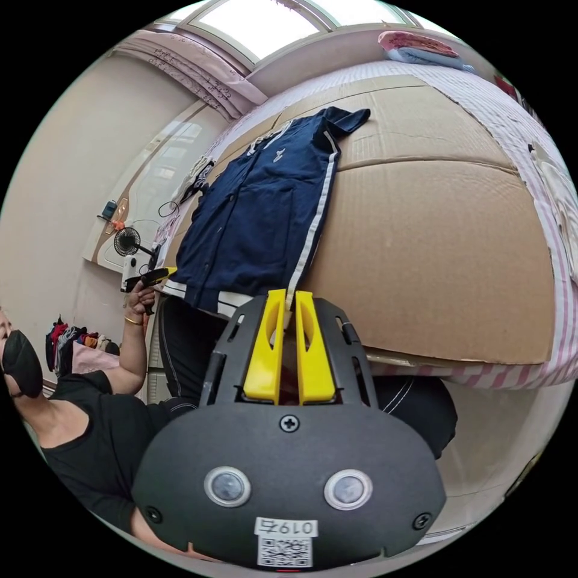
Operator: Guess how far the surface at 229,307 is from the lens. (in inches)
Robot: 13.5
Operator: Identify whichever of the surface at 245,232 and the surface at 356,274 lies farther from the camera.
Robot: surface at 245,232
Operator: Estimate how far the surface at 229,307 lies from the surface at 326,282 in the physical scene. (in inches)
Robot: 8.3
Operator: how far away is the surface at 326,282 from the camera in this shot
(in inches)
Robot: 9.5
